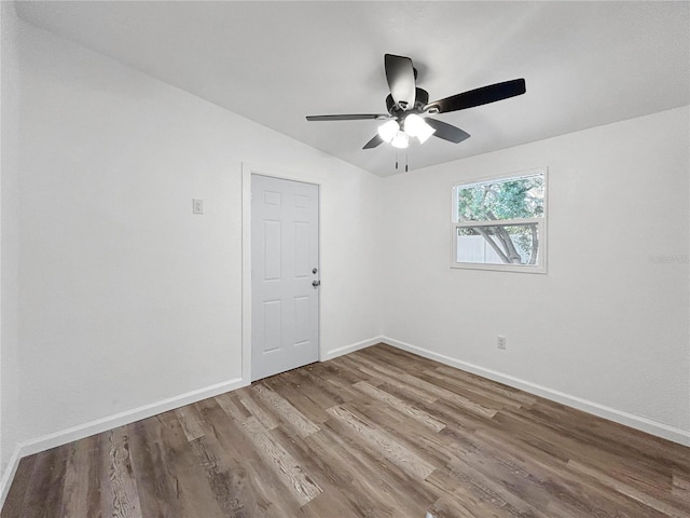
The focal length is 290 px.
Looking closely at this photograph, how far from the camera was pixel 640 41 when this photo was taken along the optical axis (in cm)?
155

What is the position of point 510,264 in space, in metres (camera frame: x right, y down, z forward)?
(1.63, 0.06, 2.84)

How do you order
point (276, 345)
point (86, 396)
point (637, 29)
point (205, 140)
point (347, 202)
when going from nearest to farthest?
point (637, 29) < point (86, 396) < point (205, 140) < point (276, 345) < point (347, 202)

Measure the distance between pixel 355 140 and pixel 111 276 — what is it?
2.49m

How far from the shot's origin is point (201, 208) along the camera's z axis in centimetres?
256

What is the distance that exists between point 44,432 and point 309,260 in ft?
7.92

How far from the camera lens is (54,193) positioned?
76.1 inches

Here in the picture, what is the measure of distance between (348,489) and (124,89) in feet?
10.3

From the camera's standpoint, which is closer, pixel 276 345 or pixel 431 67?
pixel 431 67

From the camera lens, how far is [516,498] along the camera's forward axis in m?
1.55

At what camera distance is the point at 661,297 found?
6.74 feet

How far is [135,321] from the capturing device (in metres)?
2.25

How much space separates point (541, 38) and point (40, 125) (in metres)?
3.11

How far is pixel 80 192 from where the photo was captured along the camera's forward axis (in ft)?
6.63

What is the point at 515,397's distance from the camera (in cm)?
259

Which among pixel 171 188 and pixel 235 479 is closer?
pixel 235 479

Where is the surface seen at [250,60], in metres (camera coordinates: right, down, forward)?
(-0.68, -1.42, 2.06)

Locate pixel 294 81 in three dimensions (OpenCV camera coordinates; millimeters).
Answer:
(-387, -1370, 2225)

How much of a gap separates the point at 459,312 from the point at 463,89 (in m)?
2.20

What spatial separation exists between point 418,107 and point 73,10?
2.17 m

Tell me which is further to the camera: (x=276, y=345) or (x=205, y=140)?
(x=276, y=345)

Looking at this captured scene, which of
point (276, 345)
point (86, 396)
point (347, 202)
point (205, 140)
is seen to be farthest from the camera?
point (347, 202)

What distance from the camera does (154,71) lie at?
2.24 m
